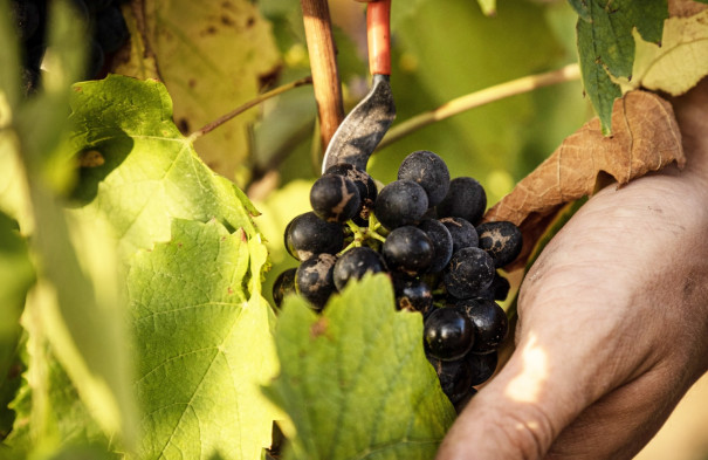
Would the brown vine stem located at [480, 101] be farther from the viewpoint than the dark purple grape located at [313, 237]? Yes.
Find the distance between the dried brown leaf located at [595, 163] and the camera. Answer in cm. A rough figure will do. 25 centimeters.
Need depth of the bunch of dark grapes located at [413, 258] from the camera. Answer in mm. 206 millimeters.
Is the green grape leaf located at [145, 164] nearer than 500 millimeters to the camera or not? Yes.
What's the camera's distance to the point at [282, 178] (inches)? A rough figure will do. 13 inches.
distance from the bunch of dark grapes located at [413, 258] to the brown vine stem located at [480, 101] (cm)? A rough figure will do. 12 centimeters.
